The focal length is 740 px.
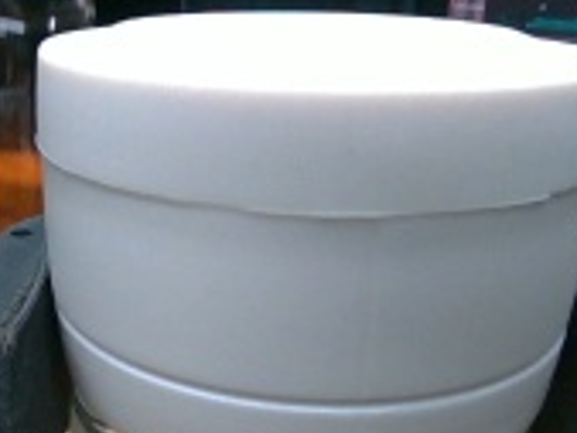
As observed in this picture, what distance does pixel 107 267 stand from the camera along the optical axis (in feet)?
0.218

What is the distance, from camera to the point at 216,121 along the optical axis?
57 millimetres

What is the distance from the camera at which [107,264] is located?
0.066 m

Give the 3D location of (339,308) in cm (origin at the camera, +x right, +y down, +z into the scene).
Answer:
(0.4, 0.8, 6.2)

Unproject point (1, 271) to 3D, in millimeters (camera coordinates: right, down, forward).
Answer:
(-33, 6, 82)

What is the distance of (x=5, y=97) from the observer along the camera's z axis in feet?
0.767

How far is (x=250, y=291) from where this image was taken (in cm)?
6.2

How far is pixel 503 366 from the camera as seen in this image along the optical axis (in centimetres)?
7.1

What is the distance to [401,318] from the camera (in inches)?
2.50

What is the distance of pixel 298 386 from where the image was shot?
6.5cm

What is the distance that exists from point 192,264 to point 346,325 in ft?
0.045

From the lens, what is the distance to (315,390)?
0.065 metres

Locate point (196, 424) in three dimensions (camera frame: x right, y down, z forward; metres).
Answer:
(-0.009, 0.019, 0.067)
